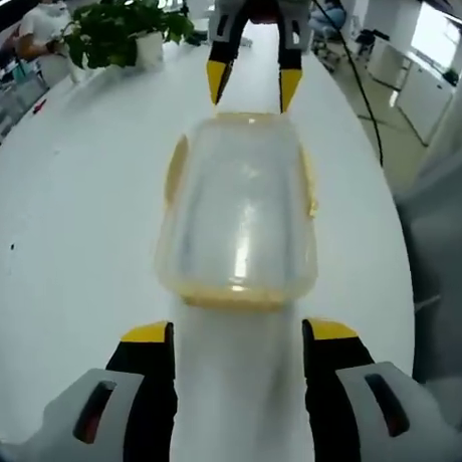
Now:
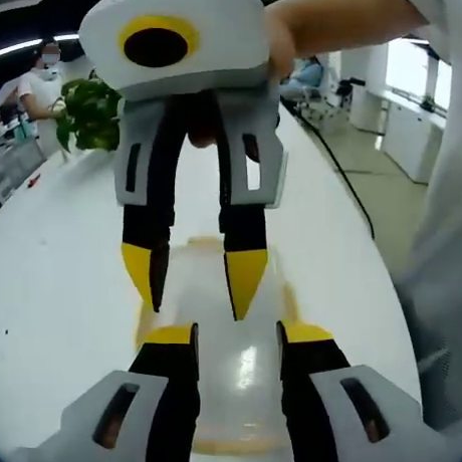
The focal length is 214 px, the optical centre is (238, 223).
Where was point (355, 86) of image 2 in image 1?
[377, 38]
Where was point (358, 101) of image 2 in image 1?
[378, 53]
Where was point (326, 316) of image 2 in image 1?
[336, 217]
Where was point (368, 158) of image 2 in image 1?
[381, 108]
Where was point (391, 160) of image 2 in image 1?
[403, 116]
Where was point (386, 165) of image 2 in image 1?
[398, 119]
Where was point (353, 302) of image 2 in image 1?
[360, 211]
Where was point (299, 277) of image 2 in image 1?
[313, 179]
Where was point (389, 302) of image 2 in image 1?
[392, 221]
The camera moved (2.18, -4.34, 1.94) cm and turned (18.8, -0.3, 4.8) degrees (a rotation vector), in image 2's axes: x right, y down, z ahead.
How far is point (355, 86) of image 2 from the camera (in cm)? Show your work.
Same point in image 1: (377, 38)
Lens distortion: too large to triangulate
Depth ≈ 262.5 cm
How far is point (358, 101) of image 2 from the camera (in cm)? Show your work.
Same point in image 1: (378, 53)
Lens distortion: too large to triangulate
Depth ≈ 265.8 cm
